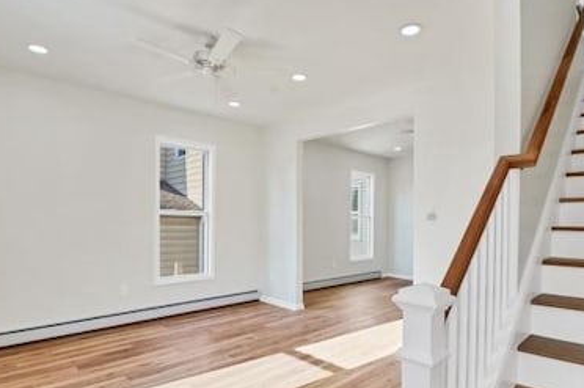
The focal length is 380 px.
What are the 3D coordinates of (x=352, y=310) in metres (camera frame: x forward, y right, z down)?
(5.18, 0.87, 1.67)

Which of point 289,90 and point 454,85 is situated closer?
point 454,85

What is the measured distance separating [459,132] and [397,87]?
103 cm

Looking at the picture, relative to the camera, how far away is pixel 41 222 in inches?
157

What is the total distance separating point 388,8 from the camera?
274cm

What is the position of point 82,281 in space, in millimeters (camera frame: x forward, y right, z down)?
(4190, -2303, 994)

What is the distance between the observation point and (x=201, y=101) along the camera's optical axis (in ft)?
15.7

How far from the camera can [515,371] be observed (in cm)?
160

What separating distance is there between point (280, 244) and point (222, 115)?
2.00 m

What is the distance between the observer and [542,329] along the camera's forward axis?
1.74 metres

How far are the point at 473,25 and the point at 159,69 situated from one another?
284cm

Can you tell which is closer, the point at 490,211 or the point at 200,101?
the point at 490,211

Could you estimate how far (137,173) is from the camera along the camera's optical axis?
4.70m

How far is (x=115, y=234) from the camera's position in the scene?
14.7 feet

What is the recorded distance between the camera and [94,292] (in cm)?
426

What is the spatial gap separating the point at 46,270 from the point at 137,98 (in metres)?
2.20

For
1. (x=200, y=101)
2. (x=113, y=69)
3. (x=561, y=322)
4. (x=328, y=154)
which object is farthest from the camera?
(x=328, y=154)

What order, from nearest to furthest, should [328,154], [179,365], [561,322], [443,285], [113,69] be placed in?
[443,285] < [561,322] < [179,365] < [113,69] < [328,154]

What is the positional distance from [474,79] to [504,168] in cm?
192

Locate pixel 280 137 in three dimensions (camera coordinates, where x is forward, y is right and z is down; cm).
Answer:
(564, -15, -80)

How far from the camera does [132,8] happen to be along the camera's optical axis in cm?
282

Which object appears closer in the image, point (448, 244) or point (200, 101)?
point (448, 244)

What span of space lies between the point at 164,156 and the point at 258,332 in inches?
103
